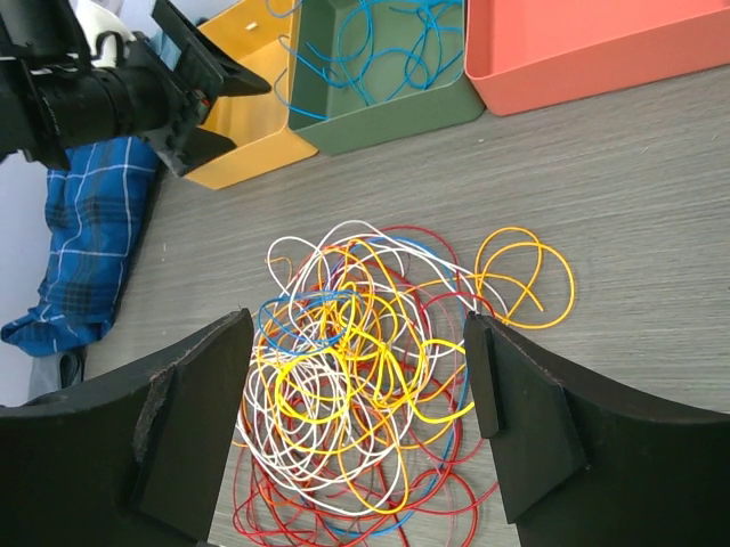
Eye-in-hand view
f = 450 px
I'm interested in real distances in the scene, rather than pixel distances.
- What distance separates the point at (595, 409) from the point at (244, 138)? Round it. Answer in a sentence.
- Going straight from the point at (595, 409) to the point at (244, 138) covers 56 cm.
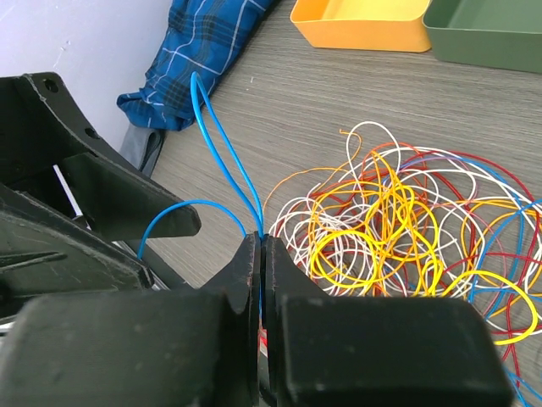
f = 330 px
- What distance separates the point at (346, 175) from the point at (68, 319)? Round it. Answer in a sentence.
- Going straight from the point at (346, 175) to the point at (68, 319) covers 38 cm.
